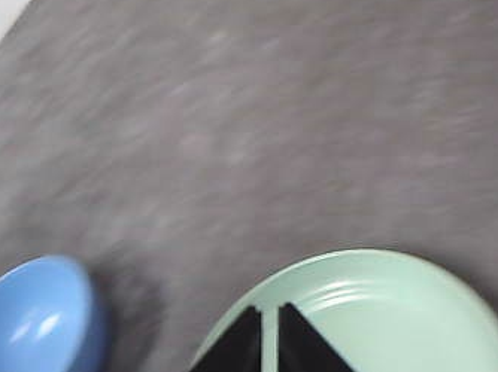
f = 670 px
How much space is there between your fingertips and the plate located at (421, 362)? Answer in centimeters.
Answer:
27.3 cm.
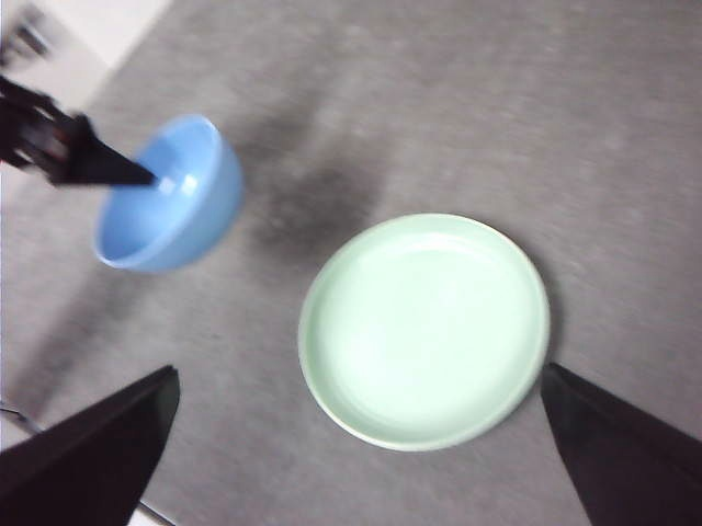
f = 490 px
How much space is there between your fingertips and the blue bowl located at (171, 198)? Answer in centimeters.
Answer:
37.9 cm.
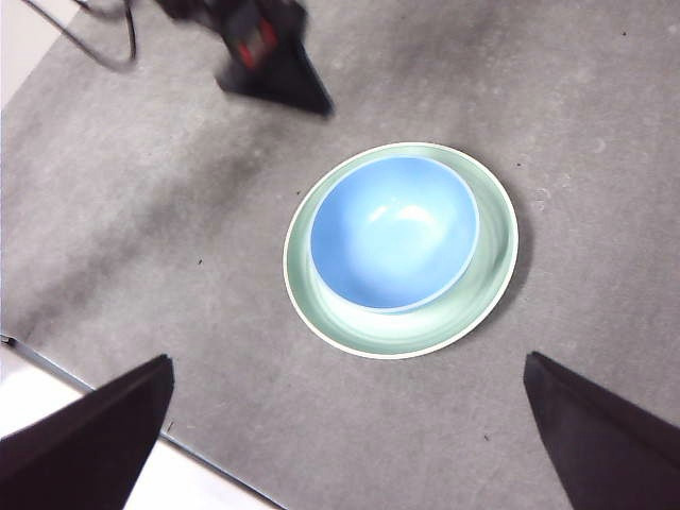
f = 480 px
How much space is there between your fingertips and the bowl located at (393, 233)? Answer in centimeters.
Answer:
31.6 cm.
